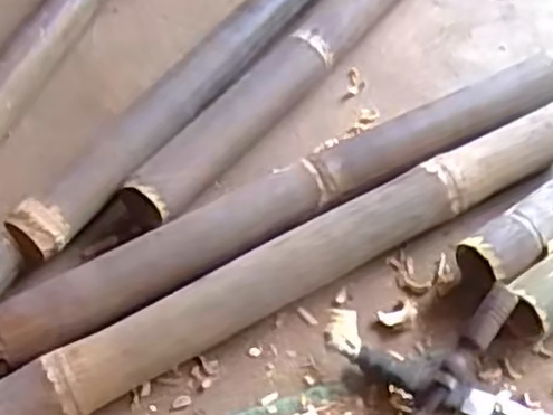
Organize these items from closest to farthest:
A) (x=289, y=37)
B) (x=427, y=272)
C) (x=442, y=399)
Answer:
(x=442, y=399) < (x=427, y=272) < (x=289, y=37)

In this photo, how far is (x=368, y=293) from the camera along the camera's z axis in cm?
76.7

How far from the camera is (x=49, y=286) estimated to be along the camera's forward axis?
707mm

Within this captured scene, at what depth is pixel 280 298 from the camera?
722mm

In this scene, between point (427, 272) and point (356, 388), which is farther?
point (427, 272)

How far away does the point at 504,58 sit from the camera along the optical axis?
0.924m

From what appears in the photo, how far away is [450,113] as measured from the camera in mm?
836

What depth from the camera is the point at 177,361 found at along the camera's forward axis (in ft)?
2.305

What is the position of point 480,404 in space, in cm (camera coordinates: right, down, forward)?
(18.3, 17.7, 68.6)

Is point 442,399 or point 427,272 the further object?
point 427,272

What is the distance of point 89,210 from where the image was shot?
77.8 centimetres

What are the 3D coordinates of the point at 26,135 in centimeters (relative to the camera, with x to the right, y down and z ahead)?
(-28.5, -7.9, 88.9)

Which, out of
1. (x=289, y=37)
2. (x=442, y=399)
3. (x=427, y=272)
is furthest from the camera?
(x=289, y=37)

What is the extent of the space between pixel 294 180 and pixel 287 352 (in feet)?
0.564

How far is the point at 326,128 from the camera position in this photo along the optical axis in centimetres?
89.5

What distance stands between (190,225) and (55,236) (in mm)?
130

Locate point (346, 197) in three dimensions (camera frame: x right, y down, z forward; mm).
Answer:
(70, -9, 779)

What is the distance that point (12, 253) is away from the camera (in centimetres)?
73.7

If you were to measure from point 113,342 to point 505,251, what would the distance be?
1.225ft

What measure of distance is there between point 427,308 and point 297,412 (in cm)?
17.0

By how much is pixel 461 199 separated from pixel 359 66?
0.758 ft

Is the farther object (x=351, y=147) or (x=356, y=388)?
(x=351, y=147)

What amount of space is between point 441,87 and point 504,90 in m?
0.068
